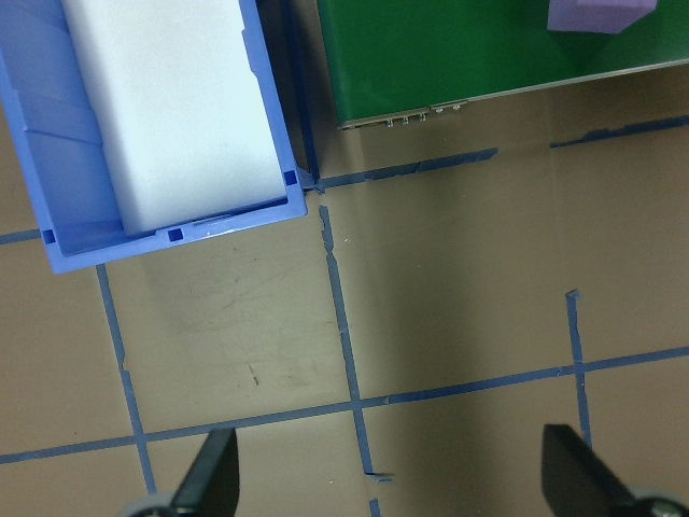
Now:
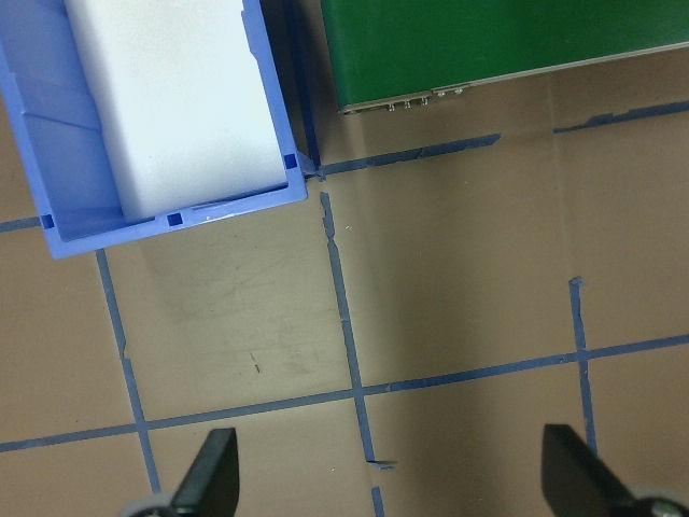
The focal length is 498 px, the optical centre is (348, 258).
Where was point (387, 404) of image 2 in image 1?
[385, 416]
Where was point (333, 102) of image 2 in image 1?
[332, 118]
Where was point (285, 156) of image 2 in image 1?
[285, 173]
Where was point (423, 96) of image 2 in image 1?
[421, 112]
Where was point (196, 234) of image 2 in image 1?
[196, 248]
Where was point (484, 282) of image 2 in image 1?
[482, 295]
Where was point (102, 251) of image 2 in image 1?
[103, 266]
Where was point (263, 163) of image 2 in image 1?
[262, 177]
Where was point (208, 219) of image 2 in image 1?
[208, 234]
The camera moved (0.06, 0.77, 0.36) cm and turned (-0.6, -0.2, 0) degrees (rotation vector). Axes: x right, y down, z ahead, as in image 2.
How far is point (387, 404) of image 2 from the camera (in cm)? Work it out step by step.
Match in image 1: (385, 416)
Lens distortion: small
Corrected for the turn = (385, 416) rotated by (0.6, 0.2, 0) degrees = (387, 410)
Shift in y = 410 - 404 = 6 px, too small to triangulate
Depth by eye ~ 54.5 cm
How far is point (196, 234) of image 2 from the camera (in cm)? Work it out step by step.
Match in image 1: (196, 248)
Lens distortion: small
Corrected for the turn = (196, 248) rotated by (0.6, 0.2, 0) degrees = (198, 243)
Shift in y = 243 - 234 = 9 px, too small to triangulate
Depth by eye ~ 52.0 cm
